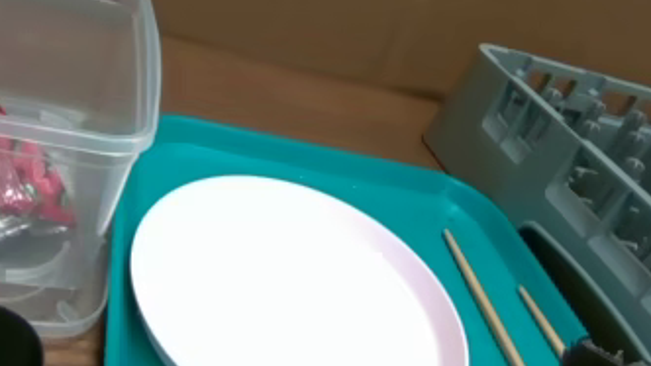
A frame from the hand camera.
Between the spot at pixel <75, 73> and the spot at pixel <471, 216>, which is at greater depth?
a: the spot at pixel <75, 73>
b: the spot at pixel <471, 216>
b

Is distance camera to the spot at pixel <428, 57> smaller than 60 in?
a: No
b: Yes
b

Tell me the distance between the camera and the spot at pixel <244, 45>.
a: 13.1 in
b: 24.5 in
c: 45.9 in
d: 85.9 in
b

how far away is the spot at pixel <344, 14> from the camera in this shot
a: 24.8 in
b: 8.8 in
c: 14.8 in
a

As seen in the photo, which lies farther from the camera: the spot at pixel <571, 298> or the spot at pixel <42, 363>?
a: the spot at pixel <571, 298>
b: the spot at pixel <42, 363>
a

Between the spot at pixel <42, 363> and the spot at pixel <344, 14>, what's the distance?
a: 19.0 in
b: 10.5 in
a

